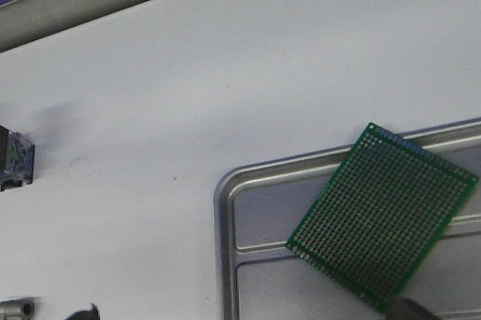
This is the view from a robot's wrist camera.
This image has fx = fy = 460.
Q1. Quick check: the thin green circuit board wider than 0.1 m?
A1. no

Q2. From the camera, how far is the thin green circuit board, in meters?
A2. 0.237 m

